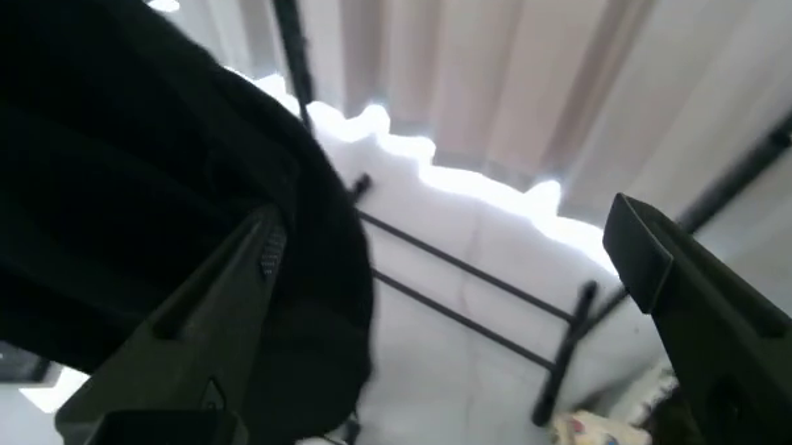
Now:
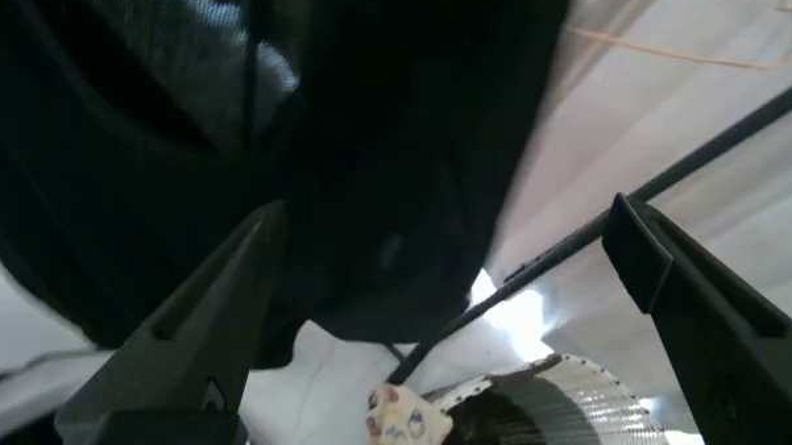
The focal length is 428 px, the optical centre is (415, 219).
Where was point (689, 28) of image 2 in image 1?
out of view
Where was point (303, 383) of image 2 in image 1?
[460, 420]
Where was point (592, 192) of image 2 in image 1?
[698, 125]
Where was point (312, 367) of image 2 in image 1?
[463, 401]
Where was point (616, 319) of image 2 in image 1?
[772, 251]
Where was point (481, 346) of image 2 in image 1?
[628, 325]
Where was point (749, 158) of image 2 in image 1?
out of view
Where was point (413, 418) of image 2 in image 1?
[607, 444]
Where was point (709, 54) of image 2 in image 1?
out of view
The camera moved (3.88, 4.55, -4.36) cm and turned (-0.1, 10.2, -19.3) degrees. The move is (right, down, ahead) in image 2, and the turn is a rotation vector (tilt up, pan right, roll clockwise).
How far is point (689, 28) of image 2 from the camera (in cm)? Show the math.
In image 1: out of view, so can't triangulate
Depth ≈ 72.9 cm
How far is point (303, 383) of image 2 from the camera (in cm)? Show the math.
In image 1: (460, 420)
Lens distortion: small
Without the rotation = (460, 420) rotated by (0.1, -10.2, 19.3) degrees = (315, 412)
Parallax in y = 412 - 383 = 29 px
Pixels from centre = 412 - 219 = 193 px
Depth = (focal length × move down - pixels from centre × move ahead) / parallax = (428 × 4.55 - 193 × (-4.36)) / 29 = (1947.4 - (-841.48)) / 29 = 2788.88 / 29 = 96.2 cm
